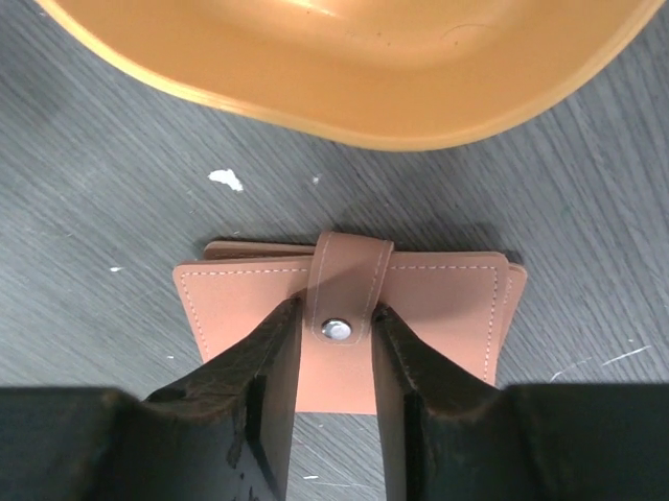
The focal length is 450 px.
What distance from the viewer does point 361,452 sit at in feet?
0.736

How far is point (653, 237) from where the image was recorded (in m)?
0.131

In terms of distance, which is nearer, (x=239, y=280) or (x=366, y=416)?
(x=239, y=280)

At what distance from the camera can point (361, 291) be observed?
134 millimetres

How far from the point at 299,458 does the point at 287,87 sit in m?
0.207

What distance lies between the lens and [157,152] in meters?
0.134

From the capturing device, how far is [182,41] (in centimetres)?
8.2

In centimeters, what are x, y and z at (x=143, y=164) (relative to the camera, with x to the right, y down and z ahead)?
(-5.7, -2.6, 13.7)

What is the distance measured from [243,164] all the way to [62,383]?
16.2 centimetres

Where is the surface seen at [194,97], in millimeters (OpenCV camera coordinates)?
(-23, -25, 76)

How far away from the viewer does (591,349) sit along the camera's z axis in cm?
16.2

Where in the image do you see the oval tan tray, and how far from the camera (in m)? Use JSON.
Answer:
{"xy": [345, 95], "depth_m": 0.084}

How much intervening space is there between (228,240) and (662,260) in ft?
0.448

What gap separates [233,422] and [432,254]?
9.1cm

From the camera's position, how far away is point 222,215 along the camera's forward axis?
0.145m

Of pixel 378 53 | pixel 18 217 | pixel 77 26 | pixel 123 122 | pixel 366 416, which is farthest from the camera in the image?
pixel 366 416

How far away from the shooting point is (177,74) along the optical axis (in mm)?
76
